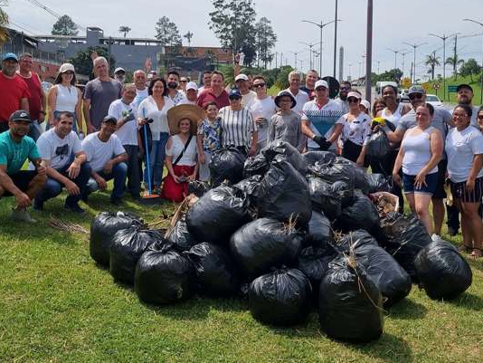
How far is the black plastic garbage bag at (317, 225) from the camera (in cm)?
453.9
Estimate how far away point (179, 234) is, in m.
4.711
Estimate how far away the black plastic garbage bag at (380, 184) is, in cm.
641.0
